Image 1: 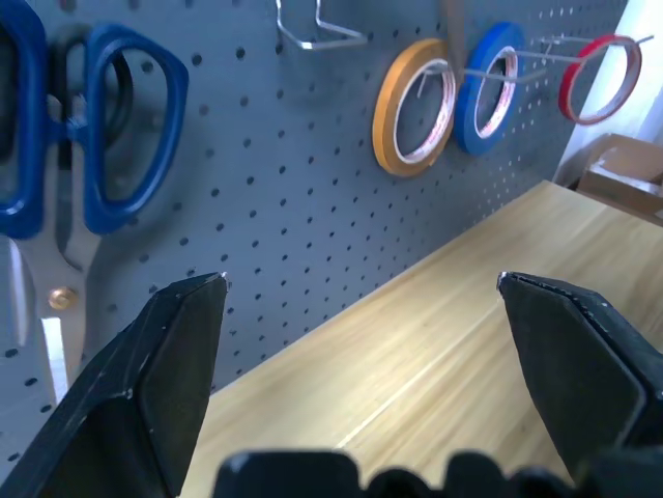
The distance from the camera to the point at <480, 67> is 0.331 m.
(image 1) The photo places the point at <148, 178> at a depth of 0.166 m.
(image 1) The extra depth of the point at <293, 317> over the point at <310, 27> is 0.133 m.
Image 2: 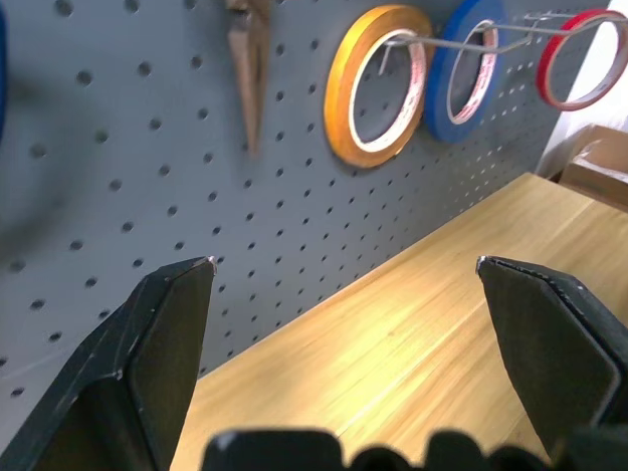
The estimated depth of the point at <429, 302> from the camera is 0.372 m.
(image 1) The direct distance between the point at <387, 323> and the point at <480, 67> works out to 0.239 m.
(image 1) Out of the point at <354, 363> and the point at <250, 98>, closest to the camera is the point at <250, 98>.
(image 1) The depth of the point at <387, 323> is 0.394 m.
